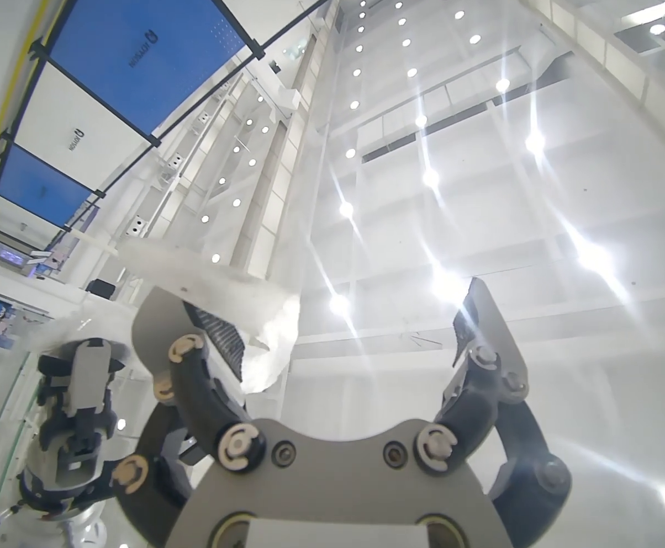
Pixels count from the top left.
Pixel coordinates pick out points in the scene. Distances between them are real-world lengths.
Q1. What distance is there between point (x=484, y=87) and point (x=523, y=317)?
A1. about 4.96 metres

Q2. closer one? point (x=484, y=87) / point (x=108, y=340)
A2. point (x=108, y=340)

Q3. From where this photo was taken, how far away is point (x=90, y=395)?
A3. about 0.18 metres

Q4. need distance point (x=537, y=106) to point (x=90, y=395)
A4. about 7.12 metres

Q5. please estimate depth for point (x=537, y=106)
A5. about 4.78 metres

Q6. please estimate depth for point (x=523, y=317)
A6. about 3.83 metres

